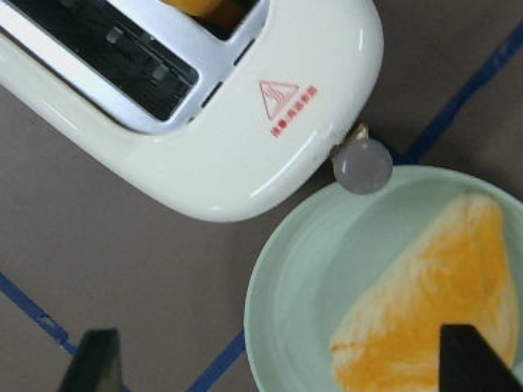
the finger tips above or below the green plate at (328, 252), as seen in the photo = below
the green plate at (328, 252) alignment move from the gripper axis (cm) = right: 5.0, then down: 5.3
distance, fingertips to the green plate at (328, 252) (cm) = 26.2
